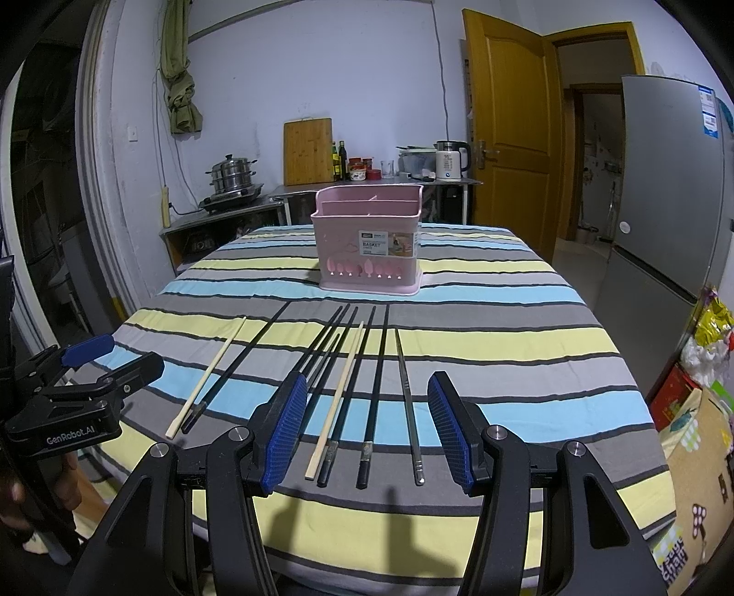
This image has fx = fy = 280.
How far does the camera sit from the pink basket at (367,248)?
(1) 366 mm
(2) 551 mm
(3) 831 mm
(1) 366 mm
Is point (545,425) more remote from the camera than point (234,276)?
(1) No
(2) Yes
(1) No
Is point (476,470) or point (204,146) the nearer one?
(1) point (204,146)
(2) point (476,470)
(2) point (476,470)
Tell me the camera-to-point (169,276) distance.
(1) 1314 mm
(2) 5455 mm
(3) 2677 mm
(1) 1314 mm
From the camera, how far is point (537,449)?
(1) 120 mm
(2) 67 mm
(2) 67 mm
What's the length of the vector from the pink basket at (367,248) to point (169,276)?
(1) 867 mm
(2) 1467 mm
(2) 1467 mm
